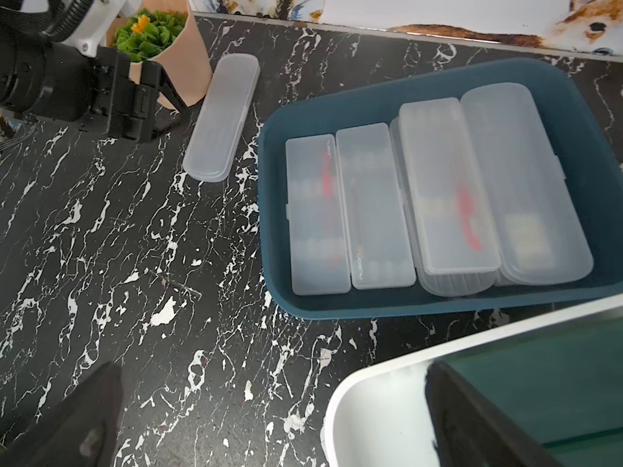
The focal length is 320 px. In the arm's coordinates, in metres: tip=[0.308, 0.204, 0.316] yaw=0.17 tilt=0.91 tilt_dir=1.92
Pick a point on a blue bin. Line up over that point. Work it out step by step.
Blue bin: pixel (614, 223)
Going straight down, the gripper lands at: (335, 359)
Error right in the picture: about 0.263 m
Error up in the picture: about 0.107 m
Picture right, in the arm's axes = (cos(yaw), sin(yaw)) = (cos(0.17), sin(0.17)) = (0.986, 0.169)
Picture up, in the arm's axes = (-sin(yaw), cos(yaw)) = (-0.169, 0.986)
Move = error right * picture right + error up * picture up = 0.263 * (0.986, 0.169) + 0.107 * (-0.169, 0.986) = (0.241, 0.150) m
Goal = tip + move = (0.308, 0.204) + (0.241, 0.150) = (0.549, 0.354) m
Distance to move = sqrt(0.241^2 + 0.150^2) = 0.284 m
Lined up already (within 0.02 m)? 0.284 >= 0.02, so no
